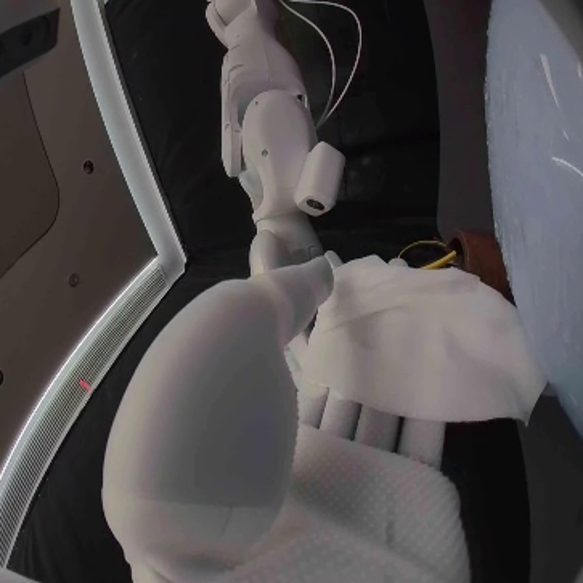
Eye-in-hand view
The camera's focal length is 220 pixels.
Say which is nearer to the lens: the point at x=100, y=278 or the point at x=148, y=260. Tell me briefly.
The point at x=100, y=278 is closest.
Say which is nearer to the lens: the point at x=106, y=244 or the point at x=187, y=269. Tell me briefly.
The point at x=106, y=244 is closest.
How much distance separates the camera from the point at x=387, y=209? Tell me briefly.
Roughly 103.1 cm.
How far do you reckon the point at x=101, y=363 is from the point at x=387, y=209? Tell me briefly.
About 169.3 cm.
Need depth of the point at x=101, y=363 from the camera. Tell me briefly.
Maybe 90.5 cm.
